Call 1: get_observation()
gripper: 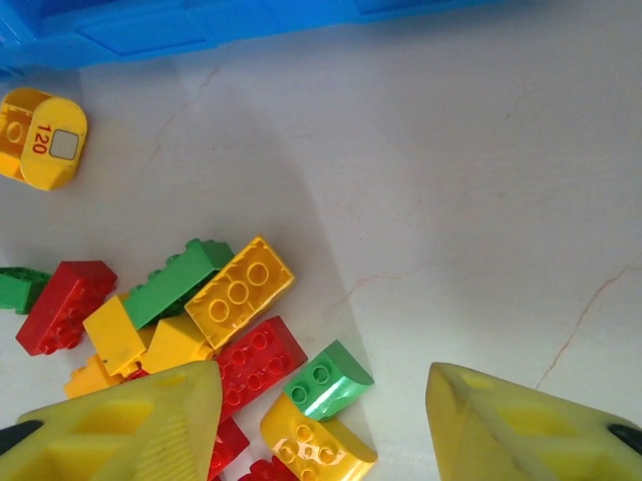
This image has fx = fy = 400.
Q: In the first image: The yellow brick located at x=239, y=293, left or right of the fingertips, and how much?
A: Something like 2 inches left.
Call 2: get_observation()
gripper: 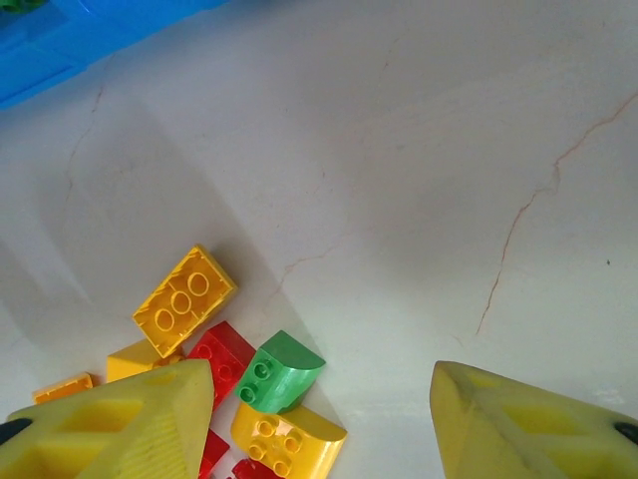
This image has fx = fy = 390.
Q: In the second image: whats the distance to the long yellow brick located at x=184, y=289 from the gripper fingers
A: My estimate: 6 inches.
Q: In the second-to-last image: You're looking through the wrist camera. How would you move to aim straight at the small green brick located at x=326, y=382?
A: Needs 0 inches right and 3 inches down to point at the small green brick located at x=326, y=382.
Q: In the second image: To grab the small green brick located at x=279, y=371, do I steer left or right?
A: From what I can see, left.
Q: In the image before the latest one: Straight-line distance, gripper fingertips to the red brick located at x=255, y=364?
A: 5 inches from the fingertips.
